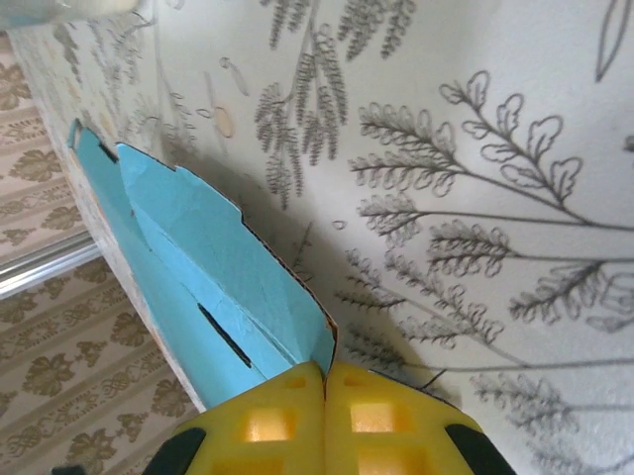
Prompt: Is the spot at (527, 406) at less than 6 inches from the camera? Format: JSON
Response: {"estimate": true}

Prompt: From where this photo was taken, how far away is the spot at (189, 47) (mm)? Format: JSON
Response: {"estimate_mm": 107}

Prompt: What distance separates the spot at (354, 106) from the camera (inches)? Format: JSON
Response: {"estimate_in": 2.8}

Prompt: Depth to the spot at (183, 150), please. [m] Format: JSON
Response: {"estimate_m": 0.146}

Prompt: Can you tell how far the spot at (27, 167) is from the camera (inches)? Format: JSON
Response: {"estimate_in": 20.5}

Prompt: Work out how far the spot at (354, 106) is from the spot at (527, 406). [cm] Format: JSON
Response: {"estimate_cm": 6.4}

